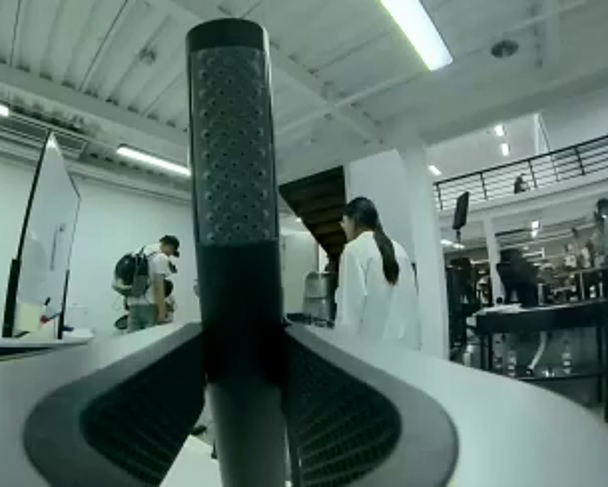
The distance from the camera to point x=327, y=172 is 4.3 m.
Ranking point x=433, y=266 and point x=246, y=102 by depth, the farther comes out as point x=433, y=266.
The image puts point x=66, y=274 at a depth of 1.9 m.
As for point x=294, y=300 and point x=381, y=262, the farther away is point x=294, y=300.
